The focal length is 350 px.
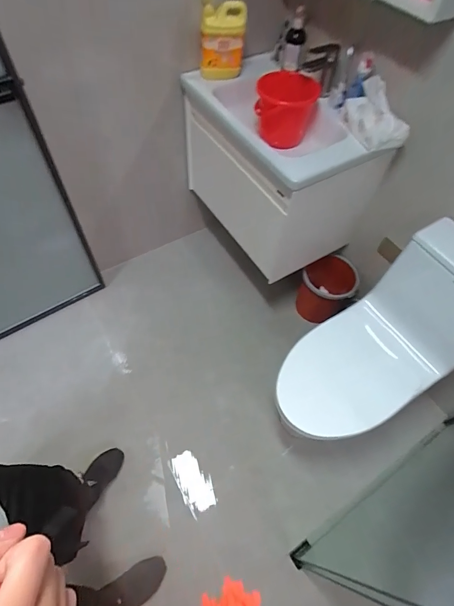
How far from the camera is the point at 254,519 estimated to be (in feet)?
4.228

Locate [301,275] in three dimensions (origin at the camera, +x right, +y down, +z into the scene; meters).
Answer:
(0.357, -0.130, 1.662)

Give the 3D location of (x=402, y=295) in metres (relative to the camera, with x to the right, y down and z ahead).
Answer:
(0.612, -0.026, 1.203)

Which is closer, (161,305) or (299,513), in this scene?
(299,513)

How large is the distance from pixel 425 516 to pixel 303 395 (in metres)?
0.679

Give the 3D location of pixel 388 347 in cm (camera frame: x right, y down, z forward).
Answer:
(55.7, 15.4, 119.4)

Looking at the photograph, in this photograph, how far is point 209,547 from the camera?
1.228 meters

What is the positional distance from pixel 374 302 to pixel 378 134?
57.3cm

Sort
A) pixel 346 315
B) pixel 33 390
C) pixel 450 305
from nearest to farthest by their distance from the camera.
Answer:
pixel 450 305 < pixel 346 315 < pixel 33 390

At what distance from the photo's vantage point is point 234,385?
1.650 meters

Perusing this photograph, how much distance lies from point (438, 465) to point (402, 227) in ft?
3.172

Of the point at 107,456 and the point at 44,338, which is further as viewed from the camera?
the point at 44,338

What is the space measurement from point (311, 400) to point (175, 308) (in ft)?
3.097

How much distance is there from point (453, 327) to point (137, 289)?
1.384 meters

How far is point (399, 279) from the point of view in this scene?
1.192 meters

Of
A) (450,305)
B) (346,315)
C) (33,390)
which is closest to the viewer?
(450,305)

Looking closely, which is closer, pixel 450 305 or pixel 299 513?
pixel 450 305

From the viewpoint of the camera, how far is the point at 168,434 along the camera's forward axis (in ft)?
5.219

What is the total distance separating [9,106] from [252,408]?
4.759ft

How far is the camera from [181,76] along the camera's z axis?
138.7cm

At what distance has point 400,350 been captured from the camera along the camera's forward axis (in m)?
1.179

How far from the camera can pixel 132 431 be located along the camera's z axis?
1.618 meters

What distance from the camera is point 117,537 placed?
1224 millimetres
